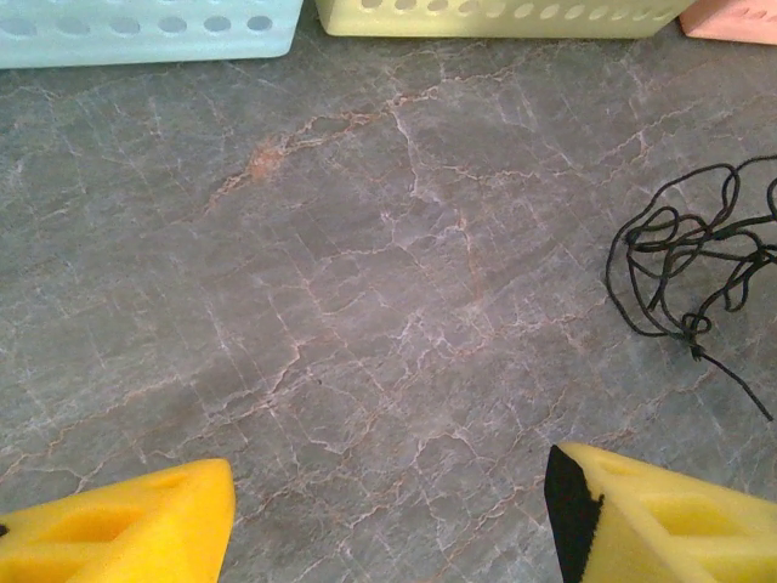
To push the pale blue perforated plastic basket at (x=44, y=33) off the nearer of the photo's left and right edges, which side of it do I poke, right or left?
Right.
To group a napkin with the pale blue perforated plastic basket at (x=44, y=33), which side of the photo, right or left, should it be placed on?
Left.
